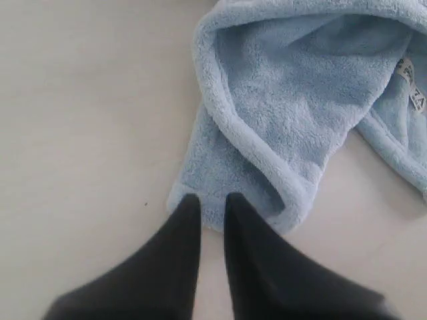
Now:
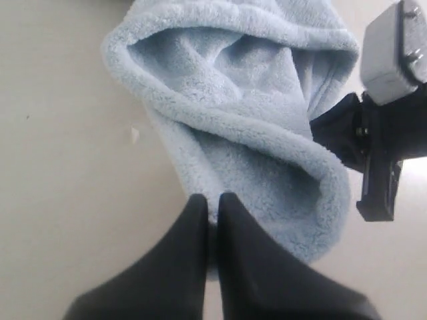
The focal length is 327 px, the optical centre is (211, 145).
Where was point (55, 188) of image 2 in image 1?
hidden
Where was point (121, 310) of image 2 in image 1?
on the gripper
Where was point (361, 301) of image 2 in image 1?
on the gripper
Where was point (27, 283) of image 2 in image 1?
out of view
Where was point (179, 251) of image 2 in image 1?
on the gripper
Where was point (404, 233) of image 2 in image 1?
out of view
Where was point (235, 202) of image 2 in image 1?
on the gripper
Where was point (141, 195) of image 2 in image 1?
hidden
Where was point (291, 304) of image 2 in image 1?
on the gripper
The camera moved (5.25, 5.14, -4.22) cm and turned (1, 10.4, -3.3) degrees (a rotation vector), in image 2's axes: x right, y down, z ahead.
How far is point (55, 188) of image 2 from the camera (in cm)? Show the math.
Same point in image 1: hidden, so can't triangulate
Depth by eye ≈ 23.2 cm
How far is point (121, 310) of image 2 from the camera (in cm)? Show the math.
Same point in image 1: it moves with the camera, so can't triangulate
Depth by eye ≈ 5.0 cm
